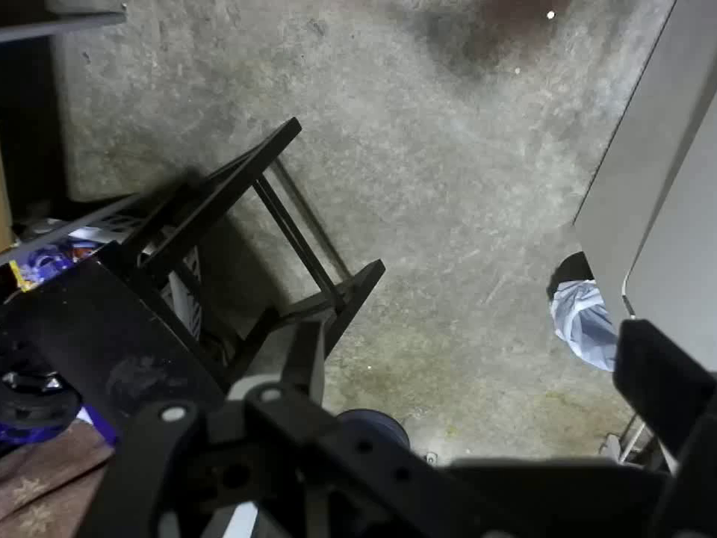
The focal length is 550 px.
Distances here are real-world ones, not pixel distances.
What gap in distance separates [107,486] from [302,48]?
4.154 feet

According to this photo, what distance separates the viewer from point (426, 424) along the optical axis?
66.69 inches

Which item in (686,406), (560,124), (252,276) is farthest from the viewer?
(252,276)

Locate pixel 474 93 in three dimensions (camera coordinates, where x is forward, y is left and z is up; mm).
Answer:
(1209, -257, 389)

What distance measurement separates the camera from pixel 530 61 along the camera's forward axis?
3.795ft

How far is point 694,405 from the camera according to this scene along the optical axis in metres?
0.12

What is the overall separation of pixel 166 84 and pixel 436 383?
108.3 cm

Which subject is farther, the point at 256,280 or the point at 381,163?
the point at 256,280

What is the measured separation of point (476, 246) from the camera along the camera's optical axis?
1379mm

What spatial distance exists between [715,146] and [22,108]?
1536 mm

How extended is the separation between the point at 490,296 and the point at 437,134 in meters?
0.45

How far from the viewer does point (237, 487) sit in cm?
11.6

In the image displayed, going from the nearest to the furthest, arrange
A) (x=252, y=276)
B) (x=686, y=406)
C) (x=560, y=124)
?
(x=686, y=406)
(x=560, y=124)
(x=252, y=276)

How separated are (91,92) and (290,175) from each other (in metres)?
0.53

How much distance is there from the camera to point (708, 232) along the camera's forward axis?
0.70m

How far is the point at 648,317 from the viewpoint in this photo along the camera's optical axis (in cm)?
80.4

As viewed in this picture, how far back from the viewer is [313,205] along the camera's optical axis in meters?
1.41

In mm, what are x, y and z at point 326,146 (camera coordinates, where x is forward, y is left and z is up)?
(1332, 79, 296)

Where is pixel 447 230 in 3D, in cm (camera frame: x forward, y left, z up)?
(137.4, -22.5, 9.7)

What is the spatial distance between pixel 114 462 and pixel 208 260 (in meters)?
1.50

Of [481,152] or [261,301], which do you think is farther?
[261,301]

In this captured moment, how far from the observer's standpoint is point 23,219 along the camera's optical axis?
1.58 m

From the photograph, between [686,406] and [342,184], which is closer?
[686,406]
